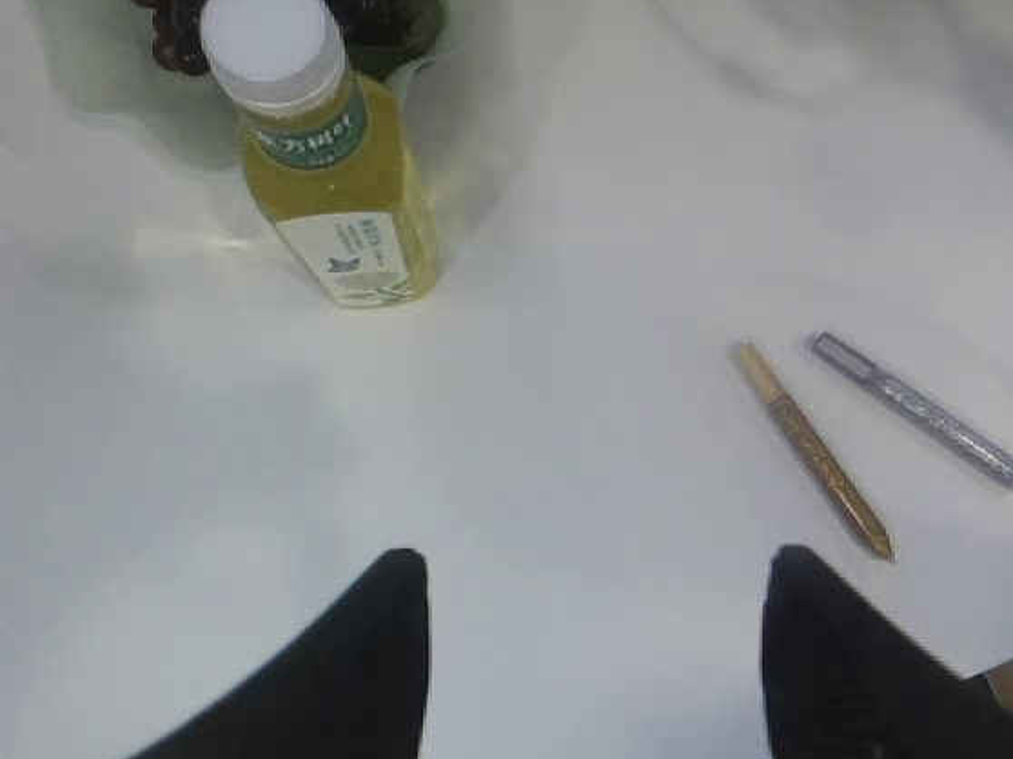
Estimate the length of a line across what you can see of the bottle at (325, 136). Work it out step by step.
Physical span ≈ 6.0 cm
Endpoints: (243, 163), (398, 113)
Span in the image = √((398 − 243)² + (163 − 113)²) = 163 px
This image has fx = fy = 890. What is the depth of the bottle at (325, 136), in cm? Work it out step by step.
Depth = focal length × physical span / span in the image = 890 × 6.0 / 163 = 32.8 cm
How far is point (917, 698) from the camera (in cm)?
8.2
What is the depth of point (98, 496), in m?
0.435
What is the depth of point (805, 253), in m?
0.483
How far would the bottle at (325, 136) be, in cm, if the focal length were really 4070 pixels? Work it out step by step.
Depth = focal length × physical span / span in the image = 4070 × 6.0 / 163 = 149.8 cm
